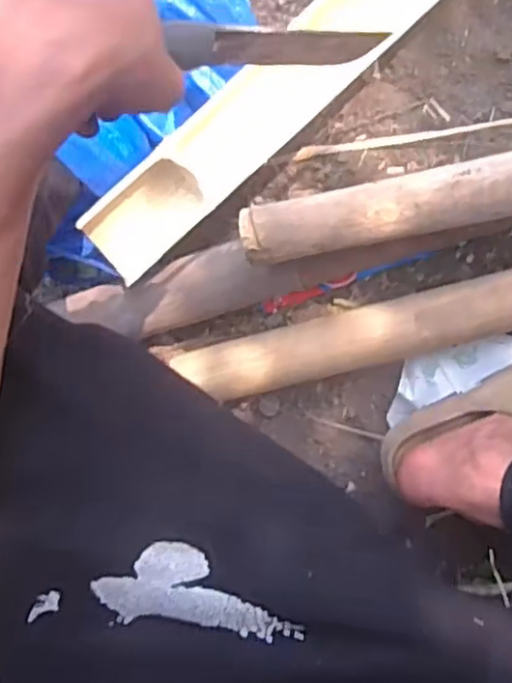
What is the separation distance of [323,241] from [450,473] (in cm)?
23.8

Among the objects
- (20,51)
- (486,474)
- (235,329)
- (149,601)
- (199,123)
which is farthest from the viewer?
(235,329)

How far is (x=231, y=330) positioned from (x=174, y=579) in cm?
44.9

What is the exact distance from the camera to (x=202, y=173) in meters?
0.693

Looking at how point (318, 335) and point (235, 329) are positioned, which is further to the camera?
point (235, 329)

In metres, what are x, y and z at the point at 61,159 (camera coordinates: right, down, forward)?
(-0.178, -0.172, 0.643)

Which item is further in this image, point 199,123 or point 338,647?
point 199,123

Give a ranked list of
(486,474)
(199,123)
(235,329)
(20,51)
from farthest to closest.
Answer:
(235,329), (199,123), (486,474), (20,51)

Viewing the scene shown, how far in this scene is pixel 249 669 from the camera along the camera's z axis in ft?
1.284

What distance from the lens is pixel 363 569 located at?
0.405 meters

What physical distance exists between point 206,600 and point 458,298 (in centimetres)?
42.2

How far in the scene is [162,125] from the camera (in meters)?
0.727

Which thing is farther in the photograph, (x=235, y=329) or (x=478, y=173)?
(x=235, y=329)

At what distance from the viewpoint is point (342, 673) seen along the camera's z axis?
0.389 metres

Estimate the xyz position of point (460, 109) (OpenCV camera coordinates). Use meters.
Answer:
(0.225, -0.256, 0.717)

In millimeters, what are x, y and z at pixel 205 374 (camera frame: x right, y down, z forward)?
(-51, 30, 751)

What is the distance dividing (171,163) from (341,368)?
27.9 cm

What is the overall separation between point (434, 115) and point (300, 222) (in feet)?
0.735

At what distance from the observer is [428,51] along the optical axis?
2.326 ft

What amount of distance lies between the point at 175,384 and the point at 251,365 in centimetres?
32.0

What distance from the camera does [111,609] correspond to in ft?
1.233

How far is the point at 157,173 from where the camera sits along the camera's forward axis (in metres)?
0.712

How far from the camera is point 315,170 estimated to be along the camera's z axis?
0.752 m
